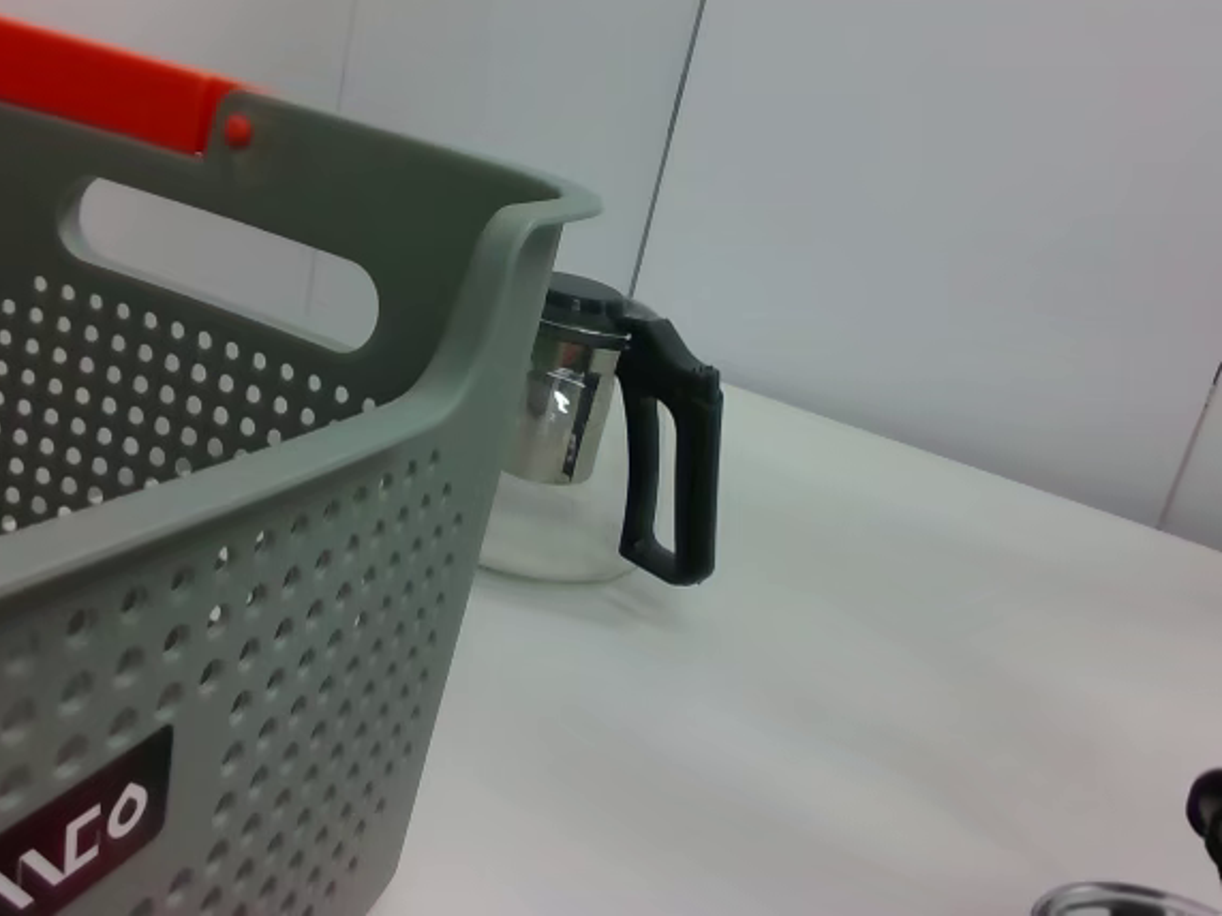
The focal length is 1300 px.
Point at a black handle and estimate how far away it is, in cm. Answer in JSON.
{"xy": [658, 371], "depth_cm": 52.7}
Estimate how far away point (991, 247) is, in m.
0.87
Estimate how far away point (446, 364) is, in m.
0.26
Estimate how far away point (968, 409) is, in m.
0.90
